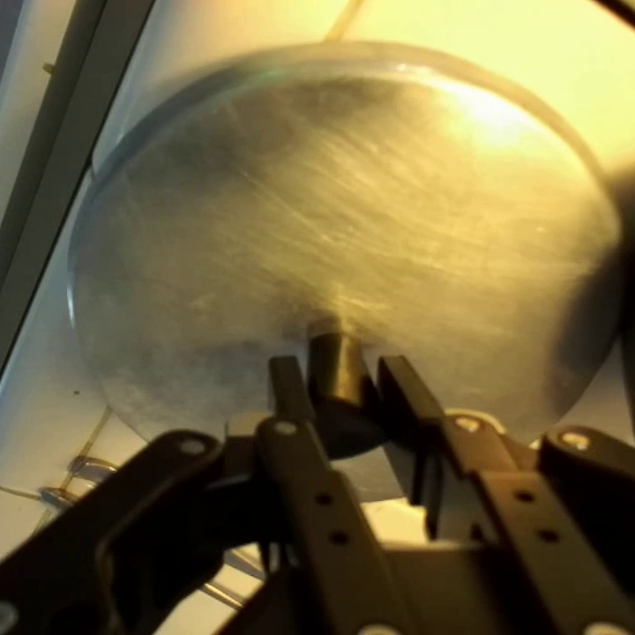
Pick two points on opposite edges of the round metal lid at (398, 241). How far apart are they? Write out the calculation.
Real size ≈ 13.7 cm
Endpoints: (73, 239), (620, 243)
Size in pixels = √((620 − 73)² + (243 − 239)²) = 547 px
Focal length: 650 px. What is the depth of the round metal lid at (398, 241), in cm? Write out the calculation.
Depth = focal length × real size ÷ size in pixels = 650 × 13.7 ÷ 547 = 16.3 cm
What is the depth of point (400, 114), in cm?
14.2
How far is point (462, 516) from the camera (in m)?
0.107
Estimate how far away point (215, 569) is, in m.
0.124
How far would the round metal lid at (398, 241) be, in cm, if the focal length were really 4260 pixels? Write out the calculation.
Depth = focal length × real size ÷ size in pixels = 4260 × 13.7 ÷ 547 = 106.7 cm
